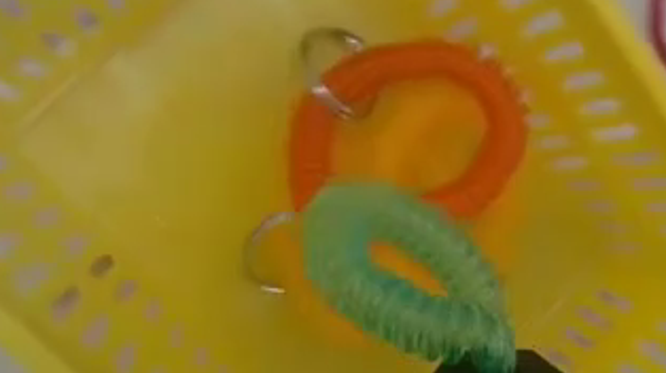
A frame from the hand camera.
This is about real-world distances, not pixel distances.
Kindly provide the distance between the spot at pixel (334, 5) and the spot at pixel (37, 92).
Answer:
Roughly 2.6 inches.
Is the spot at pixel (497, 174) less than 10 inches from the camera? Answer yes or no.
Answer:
Yes.
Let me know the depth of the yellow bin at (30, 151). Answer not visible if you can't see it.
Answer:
It's roughly 6.0 inches from the lens.
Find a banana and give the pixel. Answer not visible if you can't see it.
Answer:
not visible
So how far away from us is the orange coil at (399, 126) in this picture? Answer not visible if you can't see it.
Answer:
Looks like 6.3 inches.
